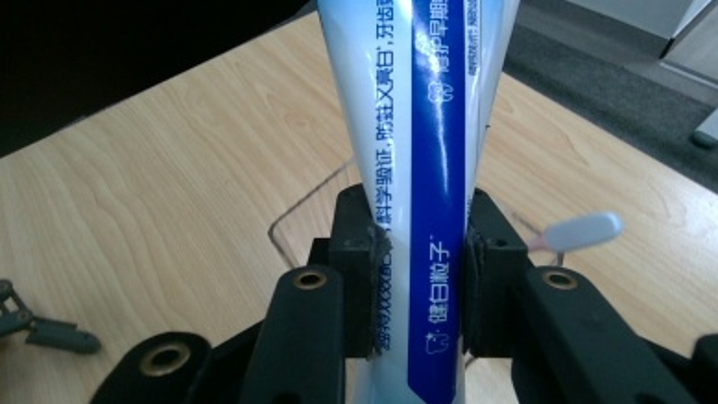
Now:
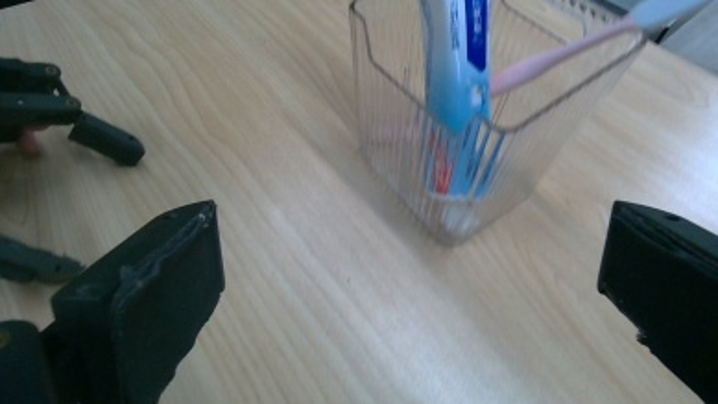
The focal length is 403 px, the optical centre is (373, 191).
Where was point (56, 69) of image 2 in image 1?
[7, 283]
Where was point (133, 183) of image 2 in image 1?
[92, 372]
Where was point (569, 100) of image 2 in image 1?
hidden
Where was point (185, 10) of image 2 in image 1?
[152, 149]
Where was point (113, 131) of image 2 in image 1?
[67, 333]
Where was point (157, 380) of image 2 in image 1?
on the gripper
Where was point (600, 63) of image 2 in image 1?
hidden
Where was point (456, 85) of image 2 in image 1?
hidden
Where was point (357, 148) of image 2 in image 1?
hidden
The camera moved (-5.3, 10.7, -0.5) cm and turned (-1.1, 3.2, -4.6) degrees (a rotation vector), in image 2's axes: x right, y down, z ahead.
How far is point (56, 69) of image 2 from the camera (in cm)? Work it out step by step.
In image 1: (7, 283)
Lens distortion: small
Corrected for the turn = (7, 283) rotated by (1.1, -3.2, 4.6) degrees = (-41, 248)
Parallax in y = 248 - 69 = 179 px
Pixels from centre = 248 - 191 = 57 px
Depth = (focal length * move down - pixels from centre * move ahead) / parallax = (403 * 10.7 - 57 * (-0.5)) / 179 = (4312.1 - (-28.5)) / 179 = 4340.6 / 179 = 24.2 cm
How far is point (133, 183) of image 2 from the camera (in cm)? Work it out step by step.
In image 1: (92, 372)
Lens distortion: small
Corrected for the turn = (92, 372) rotated by (1.1, -3.2, 4.6) degrees = (46, 346)
Parallax in y = 346 - 183 = 163 px
Pixels from centre = 346 - 191 = 155 px
Depth = (focal length * move down - pixels from centre * move ahead) / parallax = (403 * 10.7 - 155 * (-0.5)) / 163 = (4312.1 - (-77.5)) / 163 = 4389.6 / 163 = 26.9 cm
